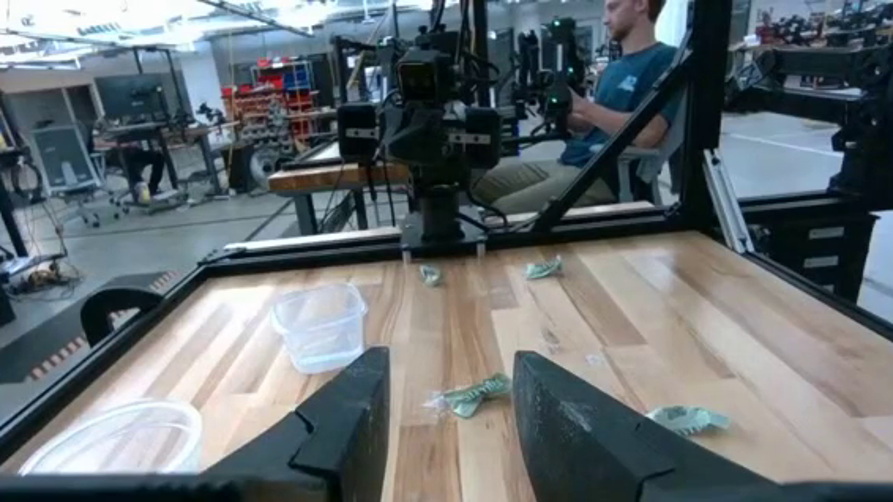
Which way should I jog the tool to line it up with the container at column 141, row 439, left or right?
left
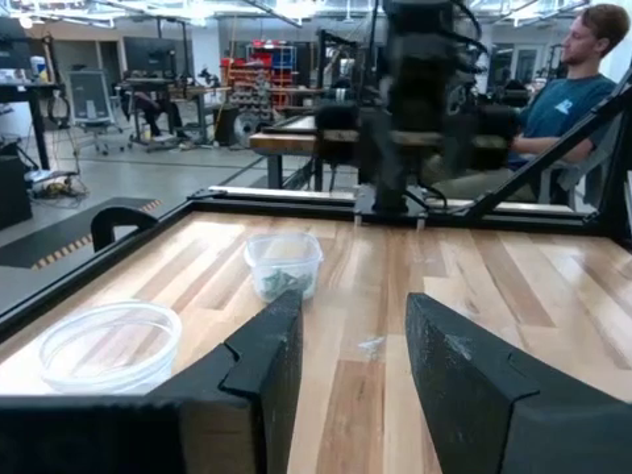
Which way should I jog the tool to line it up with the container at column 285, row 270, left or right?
left
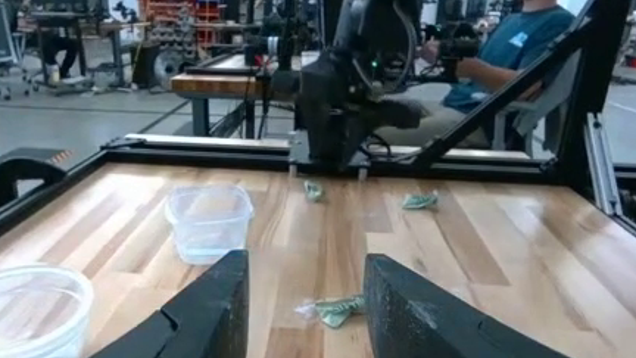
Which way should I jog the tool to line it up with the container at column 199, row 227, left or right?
left
